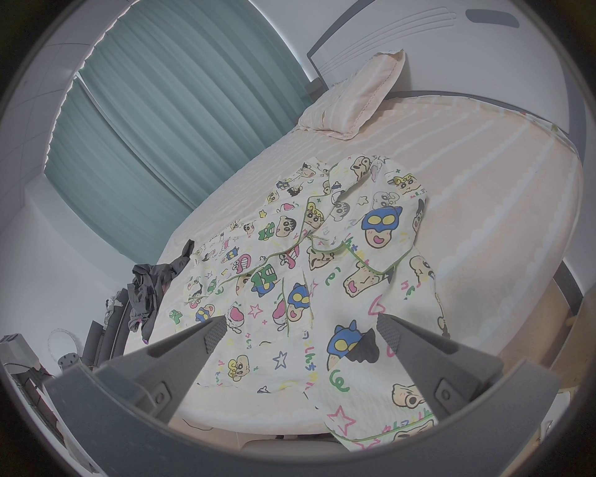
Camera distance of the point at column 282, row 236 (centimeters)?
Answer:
I'd say 30.4 cm.
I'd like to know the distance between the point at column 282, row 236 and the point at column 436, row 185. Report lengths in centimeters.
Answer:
Close to 27.7 cm.
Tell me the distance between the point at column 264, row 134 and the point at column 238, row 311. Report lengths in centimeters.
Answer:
Roughly 159.1 cm.
